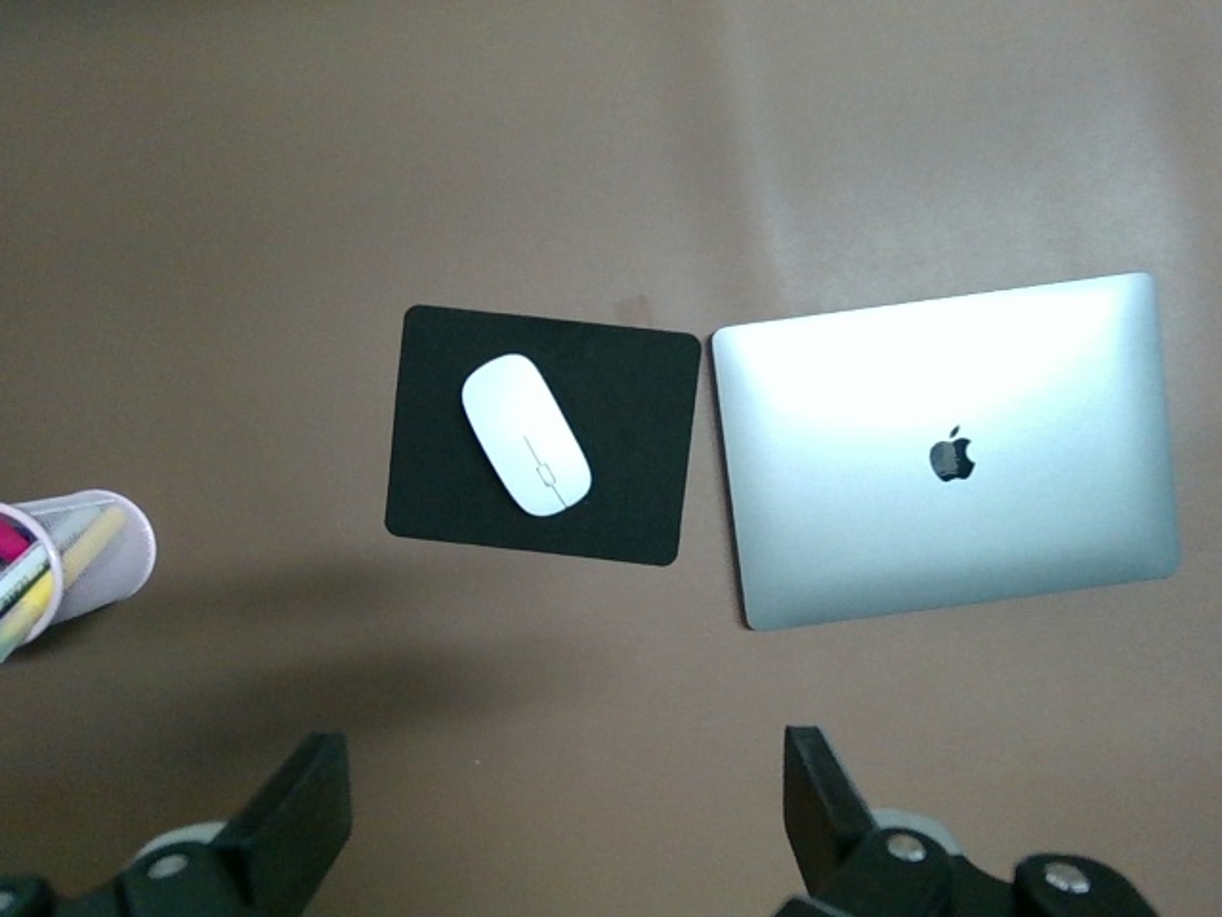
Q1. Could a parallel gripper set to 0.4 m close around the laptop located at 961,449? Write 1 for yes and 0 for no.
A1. 1

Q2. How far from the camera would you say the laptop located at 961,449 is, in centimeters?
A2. 50.4 cm, roughly.

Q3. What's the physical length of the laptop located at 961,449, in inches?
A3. About 11.9 in, I think.

